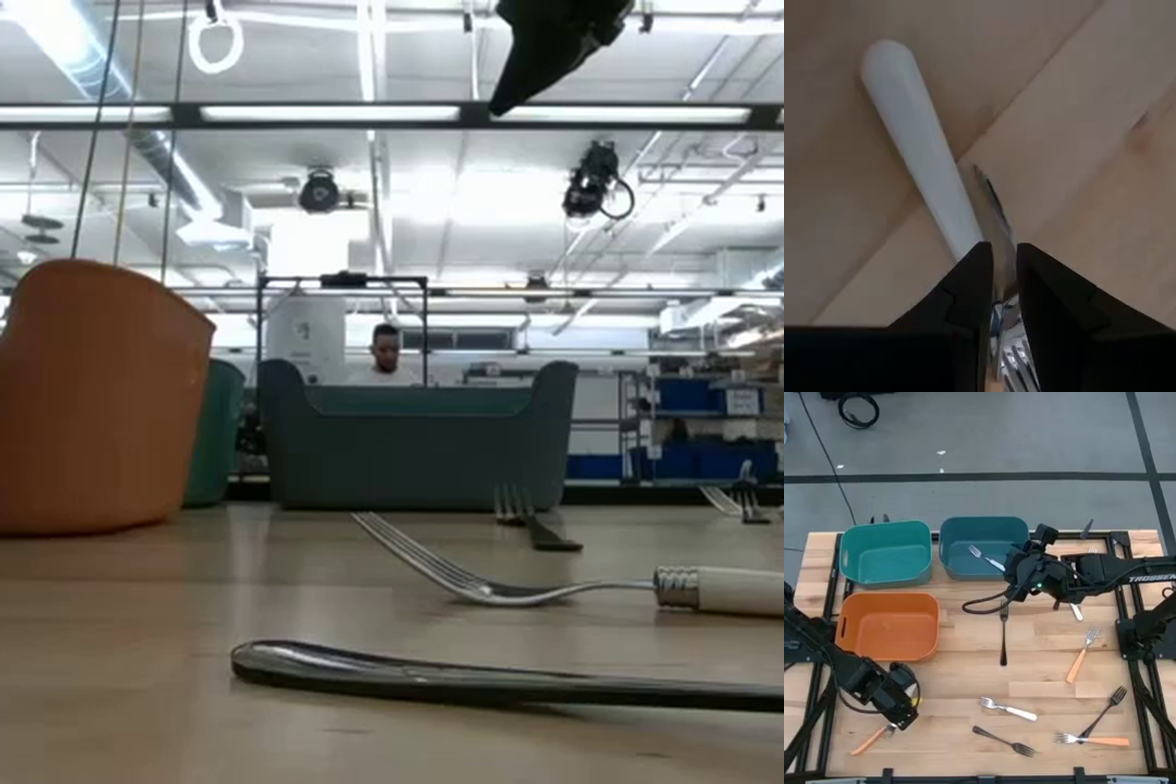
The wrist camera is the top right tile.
The approach-axis offset between the TCP and the handle at [916, 137] is 2.6 cm.
Compared with the fingertips, the handle at [916, 137] sits off to the side by 3.1 cm to the left.
On the wrist cam picture, the handle at [916, 137] is away from where the fingers aim, vertically, by 3.4 cm up.
